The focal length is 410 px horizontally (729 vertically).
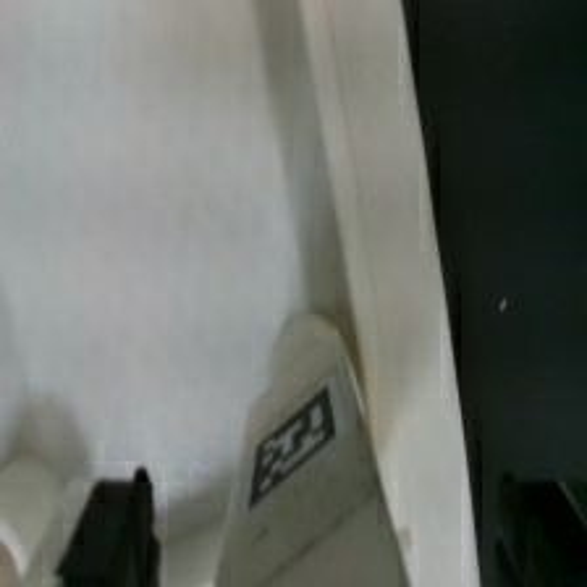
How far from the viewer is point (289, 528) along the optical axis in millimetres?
79

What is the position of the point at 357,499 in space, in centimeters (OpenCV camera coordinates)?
(1.1, 2.2, 7.6)

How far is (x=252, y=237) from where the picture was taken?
0.153 meters

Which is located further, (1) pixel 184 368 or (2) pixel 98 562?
(1) pixel 184 368

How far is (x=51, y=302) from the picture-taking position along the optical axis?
0.513ft

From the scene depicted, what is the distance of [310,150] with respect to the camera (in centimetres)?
15.0

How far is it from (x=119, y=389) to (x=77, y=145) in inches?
2.08

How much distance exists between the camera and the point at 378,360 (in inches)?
5.18

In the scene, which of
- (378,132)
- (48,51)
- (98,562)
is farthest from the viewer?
(48,51)

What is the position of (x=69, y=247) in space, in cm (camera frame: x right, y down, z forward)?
(-8.5, -0.9, 15.4)

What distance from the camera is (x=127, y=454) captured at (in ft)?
0.533

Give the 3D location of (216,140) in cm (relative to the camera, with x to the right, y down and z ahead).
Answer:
(-2.9, -3.0, 15.0)

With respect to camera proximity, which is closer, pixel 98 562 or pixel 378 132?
pixel 98 562

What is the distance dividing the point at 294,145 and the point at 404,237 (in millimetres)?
46

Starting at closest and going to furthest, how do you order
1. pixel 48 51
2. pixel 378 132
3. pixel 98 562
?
pixel 98 562, pixel 378 132, pixel 48 51

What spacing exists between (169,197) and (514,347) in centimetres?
13.5

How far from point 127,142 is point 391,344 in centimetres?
10.1

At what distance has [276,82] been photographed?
14.8 centimetres

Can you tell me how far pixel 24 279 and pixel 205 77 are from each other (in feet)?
0.264

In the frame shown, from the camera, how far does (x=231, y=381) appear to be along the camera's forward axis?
15.9 centimetres

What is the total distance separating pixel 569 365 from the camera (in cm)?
16.1

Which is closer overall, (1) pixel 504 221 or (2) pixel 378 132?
(2) pixel 378 132

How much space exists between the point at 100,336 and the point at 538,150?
0.168m
